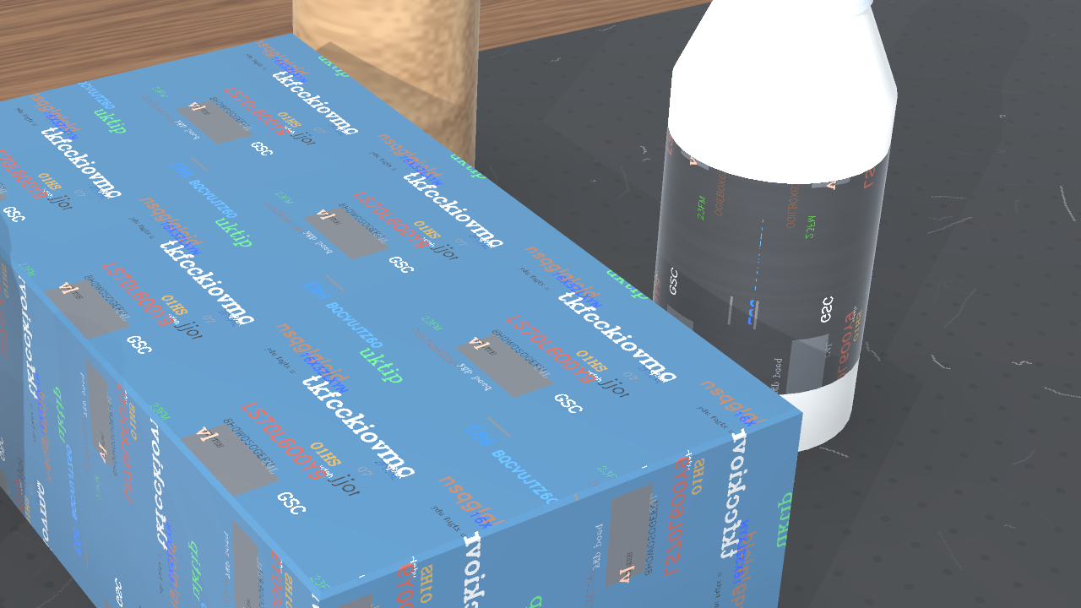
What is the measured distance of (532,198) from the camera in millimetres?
534

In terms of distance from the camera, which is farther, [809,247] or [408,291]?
[809,247]

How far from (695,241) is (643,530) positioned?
0.097m

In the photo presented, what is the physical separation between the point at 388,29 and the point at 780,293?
116mm

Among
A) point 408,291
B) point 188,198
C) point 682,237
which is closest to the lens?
point 408,291

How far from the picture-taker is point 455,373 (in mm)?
358

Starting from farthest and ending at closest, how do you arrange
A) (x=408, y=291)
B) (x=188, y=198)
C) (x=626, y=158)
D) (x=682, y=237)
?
(x=626, y=158)
(x=682, y=237)
(x=188, y=198)
(x=408, y=291)

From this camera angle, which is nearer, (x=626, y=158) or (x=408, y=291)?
(x=408, y=291)

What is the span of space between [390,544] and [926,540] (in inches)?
5.65

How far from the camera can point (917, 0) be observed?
64.8 cm

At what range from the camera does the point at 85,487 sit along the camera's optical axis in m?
0.381

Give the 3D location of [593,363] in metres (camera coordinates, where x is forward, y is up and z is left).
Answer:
(0.362, -0.010, -0.009)

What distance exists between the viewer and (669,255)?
43.6 cm

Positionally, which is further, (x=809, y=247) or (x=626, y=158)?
(x=626, y=158)

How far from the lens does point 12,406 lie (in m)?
0.403

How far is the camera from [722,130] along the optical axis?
41.1 cm

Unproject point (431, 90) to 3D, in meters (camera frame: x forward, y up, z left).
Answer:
(0.496, 0.049, 0.025)

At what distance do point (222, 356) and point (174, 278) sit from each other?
2.7 cm

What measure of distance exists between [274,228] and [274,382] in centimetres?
5.0

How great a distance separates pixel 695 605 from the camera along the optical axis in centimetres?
36.1

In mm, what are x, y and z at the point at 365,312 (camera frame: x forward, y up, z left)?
(373, -1, 30)

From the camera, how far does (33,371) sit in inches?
15.24

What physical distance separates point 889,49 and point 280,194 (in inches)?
10.34
